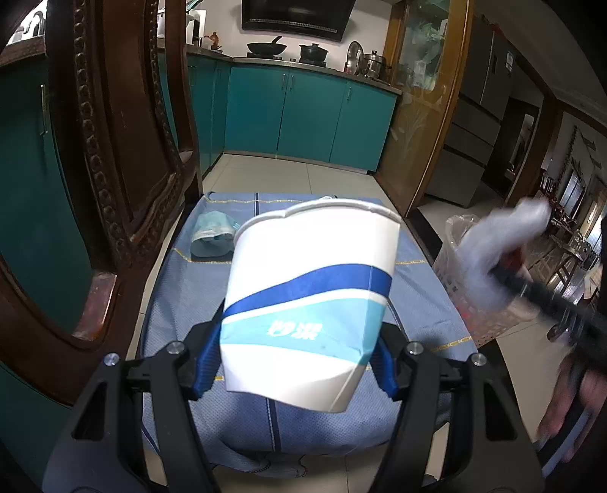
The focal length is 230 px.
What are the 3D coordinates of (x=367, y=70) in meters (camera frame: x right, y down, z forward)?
(0.618, -1.457, 1.476)

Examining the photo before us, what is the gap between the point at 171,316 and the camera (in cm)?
21.9

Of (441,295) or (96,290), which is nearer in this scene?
(96,290)

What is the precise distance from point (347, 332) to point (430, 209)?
6.278ft

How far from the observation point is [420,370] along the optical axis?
6.4 cm

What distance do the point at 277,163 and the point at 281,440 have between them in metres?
1.760

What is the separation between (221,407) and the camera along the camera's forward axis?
6.42 inches

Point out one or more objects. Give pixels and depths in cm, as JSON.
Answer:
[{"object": "blue cloth", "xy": [182, 296], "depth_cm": 24.7}, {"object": "wok", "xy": [266, 47], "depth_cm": 130.0}, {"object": "crumpled blue face mask", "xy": [212, 235], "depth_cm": 28.4}, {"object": "carved wooden chair", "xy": [125, 159], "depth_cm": 15.6}]

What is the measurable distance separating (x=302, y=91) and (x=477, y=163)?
165.9 centimetres

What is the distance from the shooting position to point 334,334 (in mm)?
77

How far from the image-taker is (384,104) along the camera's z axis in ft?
4.786

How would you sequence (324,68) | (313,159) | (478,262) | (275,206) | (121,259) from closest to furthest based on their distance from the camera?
(121,259)
(478,262)
(275,206)
(324,68)
(313,159)

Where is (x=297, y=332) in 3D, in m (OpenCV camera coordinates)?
(0.001, 0.031, 0.080)

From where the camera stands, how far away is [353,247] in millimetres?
90

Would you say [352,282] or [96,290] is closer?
[352,282]

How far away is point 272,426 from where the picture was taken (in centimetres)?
15.7

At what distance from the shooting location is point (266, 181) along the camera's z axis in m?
1.464

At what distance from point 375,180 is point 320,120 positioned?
0.674m
